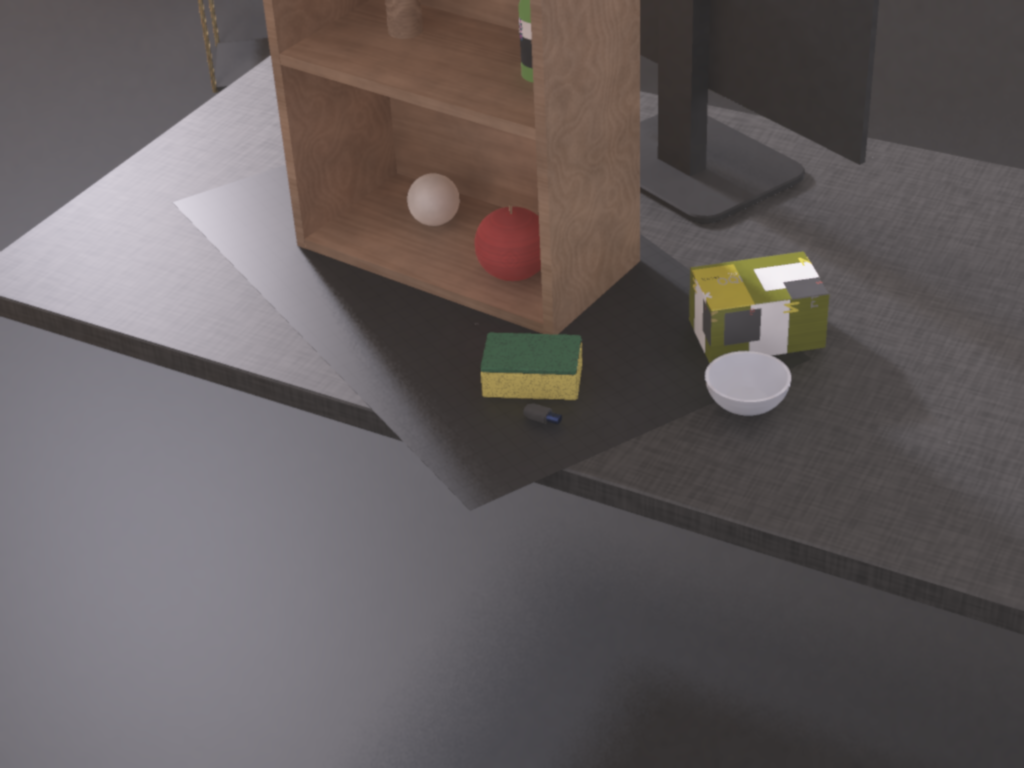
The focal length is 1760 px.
the sponge near [531, 366] depth ... 1.67 meters
depth at the box near [759, 306] ... 1.69 meters
camera depth of the bowl near [747, 382] ... 1.68 meters
distant one of point [12, 674], point [696, 151] ... point [12, 674]
distant one of point [130, 44], the ball near [433, 199] ... point [130, 44]
point-to-point distance the box near [759, 306]–the ball near [433, 199] ... 0.40 meters
point [380, 653] compared to point [517, 194], nearer ... point [517, 194]
